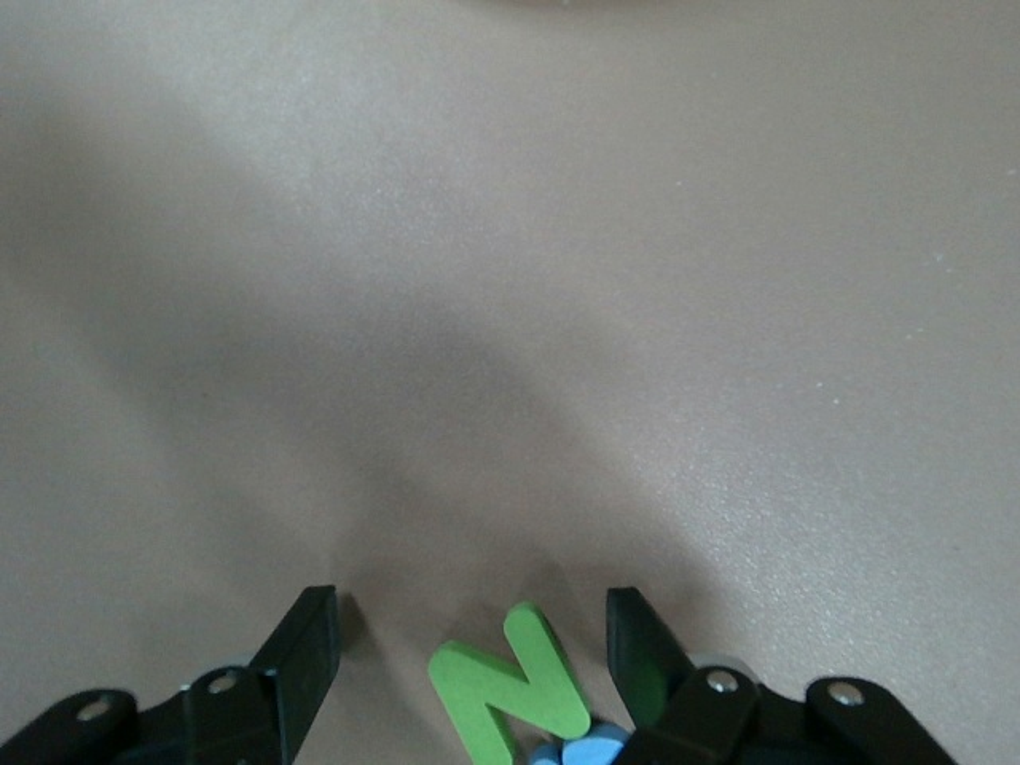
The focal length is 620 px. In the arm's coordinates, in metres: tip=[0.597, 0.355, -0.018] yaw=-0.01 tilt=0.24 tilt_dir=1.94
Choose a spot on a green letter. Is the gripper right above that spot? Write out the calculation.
Green letter: pixel (480, 686)
Where the gripper would land: (473, 609)
Gap right in the image ≈ 0.004 m
Gap up in the image ≈ -0.014 m
Image right, in the arm's axes = (cos(yaw), sin(yaw)) = (cos(-0.01), sin(-0.01)) = (1.000, -0.010)
Image up, in the arm's axes = (-sin(yaw), cos(yaw)) = (0.010, 1.000)
Move = gap right × image right + gap up × image up = 0.004 × (1.000, -0.010) + (-0.014) × (0.010, 1.000) = (0.004, -0.014) m
Target = tip + move = (0.597, 0.355) + (0.004, -0.014) = (0.601, 0.341) m
Length of the move = √(0.004² + (-0.014)²) = 0.015 m
Lined up (within 0.02 m)? 0.015 < 0.02, so yes
